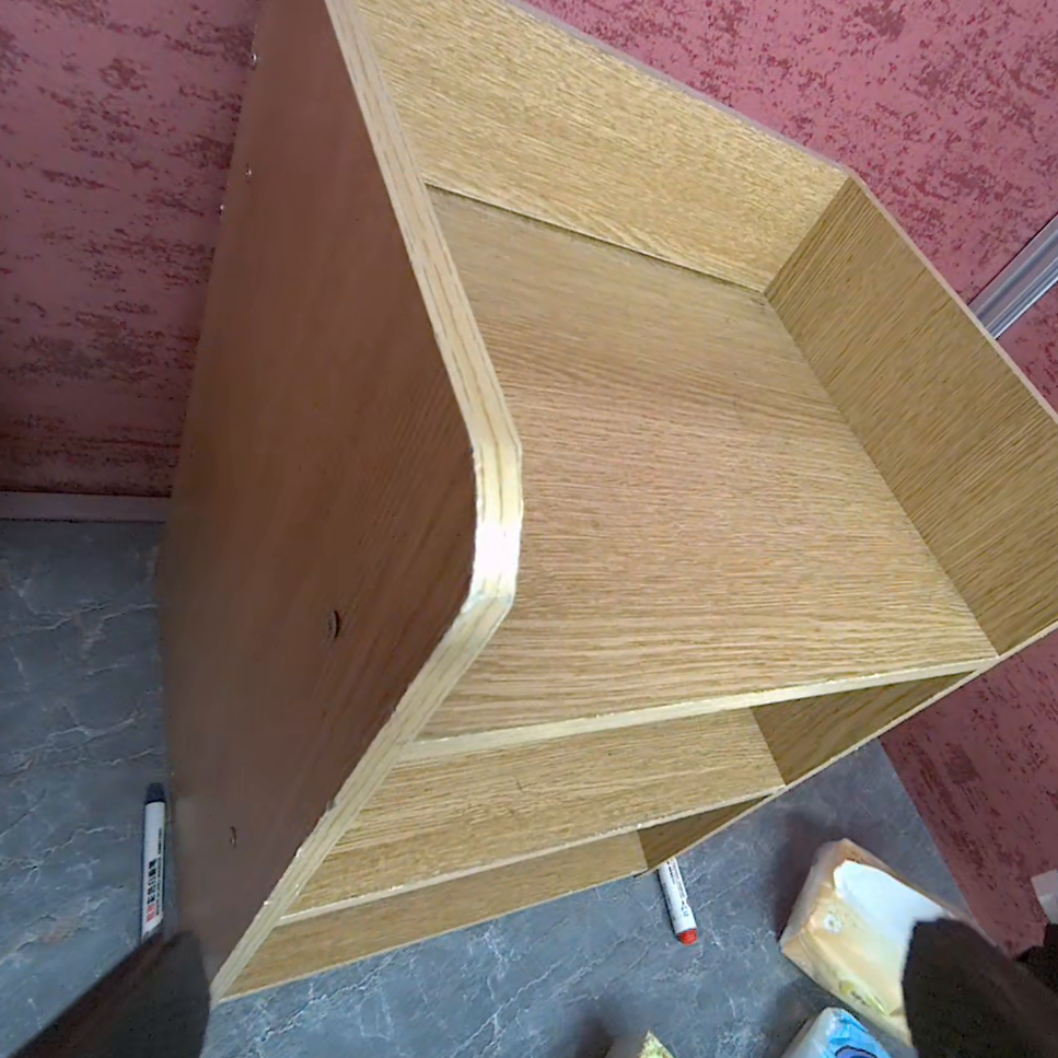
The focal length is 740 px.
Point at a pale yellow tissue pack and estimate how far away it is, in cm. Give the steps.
Pixel: (853, 920)
Edges: (833, 993), (904, 882)
Apparent size = √((904 − 833)² + (993 − 882)²) = 132 px
Actual size ≈ 10.3 cm
Depth = focal length × actual size / apparent size = 740 × 10.3 / 132 = 57.7 cm
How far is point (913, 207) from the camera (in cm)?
61.6
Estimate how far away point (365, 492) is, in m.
0.178
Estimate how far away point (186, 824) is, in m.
0.385
